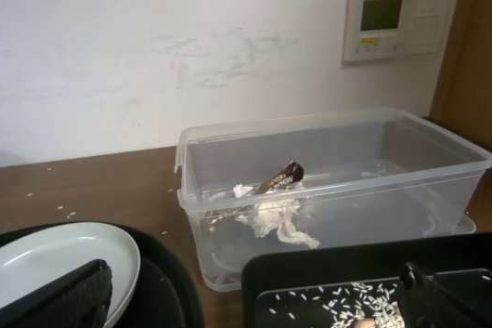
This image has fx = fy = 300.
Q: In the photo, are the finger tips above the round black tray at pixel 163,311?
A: yes
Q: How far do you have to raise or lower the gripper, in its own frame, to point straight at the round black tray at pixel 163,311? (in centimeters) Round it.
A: 17 down
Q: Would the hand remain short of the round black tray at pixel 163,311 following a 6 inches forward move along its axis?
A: no
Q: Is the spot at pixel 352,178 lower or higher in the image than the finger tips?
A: higher
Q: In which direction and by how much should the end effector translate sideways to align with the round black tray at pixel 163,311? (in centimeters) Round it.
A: 8 to the left
